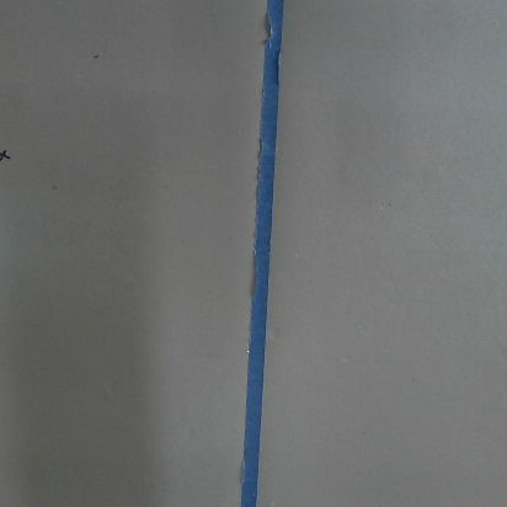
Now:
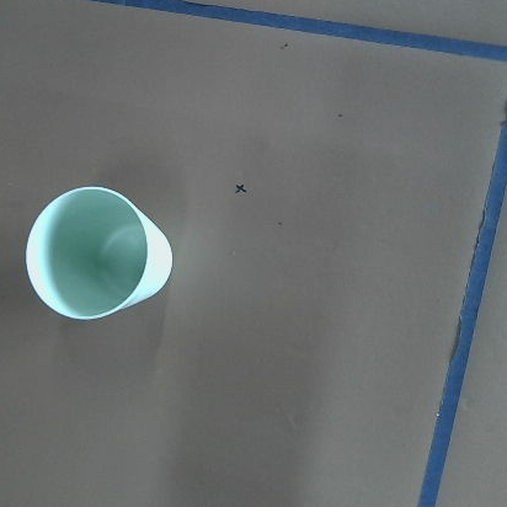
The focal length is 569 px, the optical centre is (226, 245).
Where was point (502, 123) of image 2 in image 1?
[264, 42]
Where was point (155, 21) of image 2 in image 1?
out of view
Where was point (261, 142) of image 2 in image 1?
[15, 99]
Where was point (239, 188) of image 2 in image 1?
[2, 156]
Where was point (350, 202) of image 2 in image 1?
[124, 152]
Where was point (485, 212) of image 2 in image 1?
[261, 140]
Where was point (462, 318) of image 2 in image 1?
[256, 252]
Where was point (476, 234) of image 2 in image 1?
[257, 164]
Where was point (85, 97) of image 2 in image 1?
out of view
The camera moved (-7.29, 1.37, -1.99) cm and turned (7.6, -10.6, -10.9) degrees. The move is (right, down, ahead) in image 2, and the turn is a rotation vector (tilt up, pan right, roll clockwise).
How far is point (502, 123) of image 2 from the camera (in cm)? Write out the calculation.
Match in image 1: (264, 42)
Lens distortion: small
Without the rotation = (264, 42) rotated by (-7.6, 10.6, 10.9) degrees = (400, 139)
Parallax in x = 400 - 502 = -102 px
Pixels from centre = 400 - 226 = 174 px
Depth = (focal length · move right - pixels from centre · move ahead) / parallax = (569 · (-7.29) - 174 · (-1.99)) / (-102) = (-4148.01 - (-346.26)) / (-102) = -3801.75 / (-102) = 37.3 cm
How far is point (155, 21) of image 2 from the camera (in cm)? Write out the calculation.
Match in image 1: out of view, so can't triangulate
Depth by eye ≈ 42.2 cm
